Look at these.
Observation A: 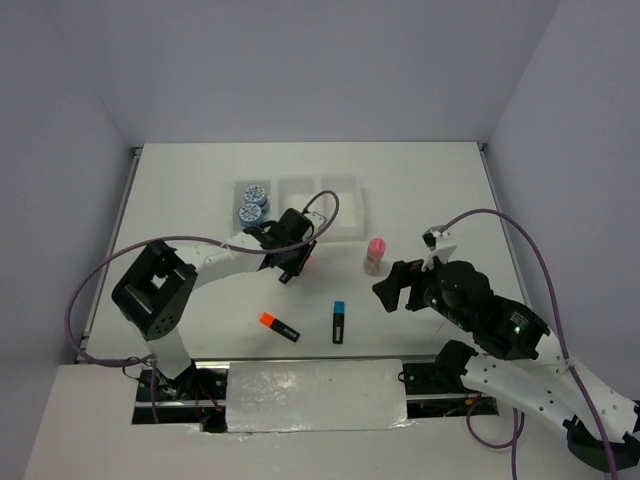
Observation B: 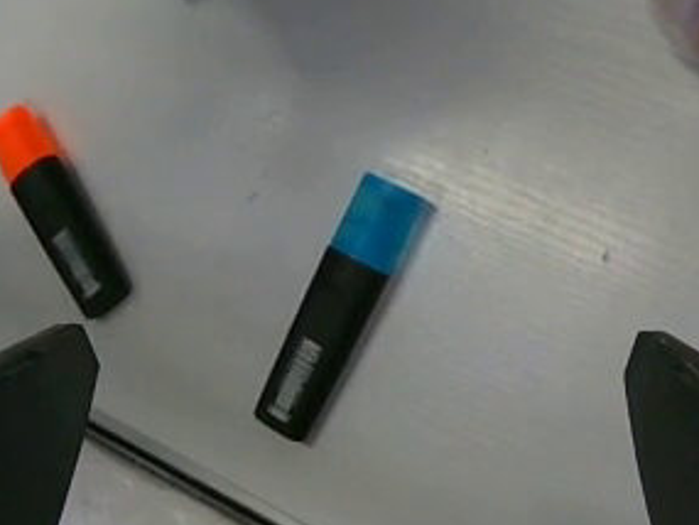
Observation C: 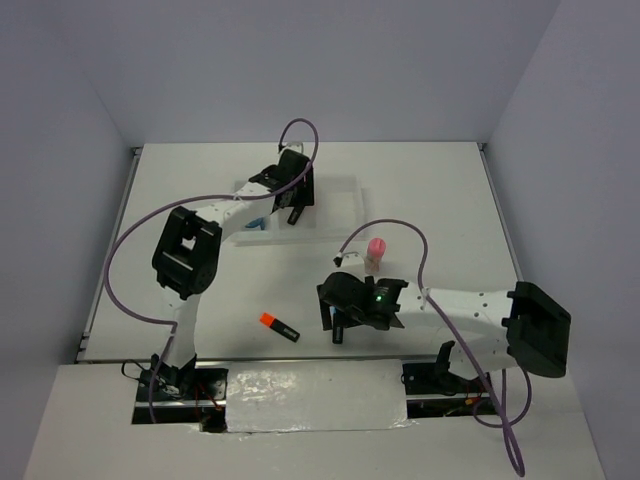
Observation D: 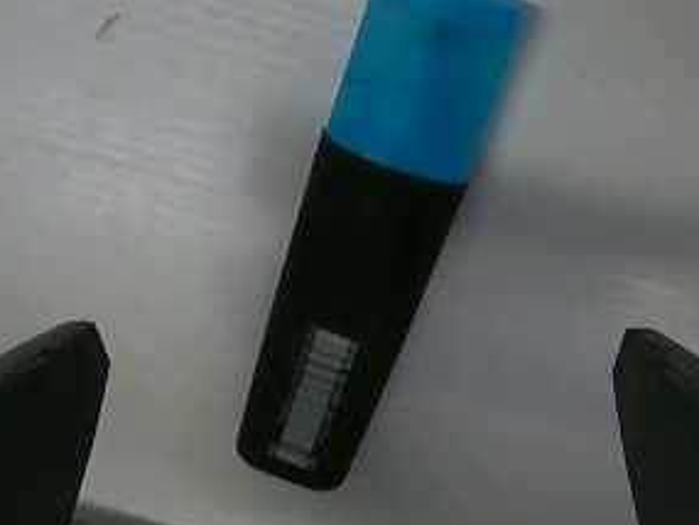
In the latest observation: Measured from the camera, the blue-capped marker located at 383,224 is 6.7 inches away.
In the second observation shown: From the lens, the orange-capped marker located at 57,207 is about 16.6 inches away.
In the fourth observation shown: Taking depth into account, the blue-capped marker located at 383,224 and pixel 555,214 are 1.3 inches apart.
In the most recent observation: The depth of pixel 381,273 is 6.9 inches.
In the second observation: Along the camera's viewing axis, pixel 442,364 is 14.0 inches out.
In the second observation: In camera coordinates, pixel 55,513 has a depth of 5.5 inches.
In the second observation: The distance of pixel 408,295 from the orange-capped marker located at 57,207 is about 6.4 inches.
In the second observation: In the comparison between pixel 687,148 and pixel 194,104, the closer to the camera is pixel 687,148.
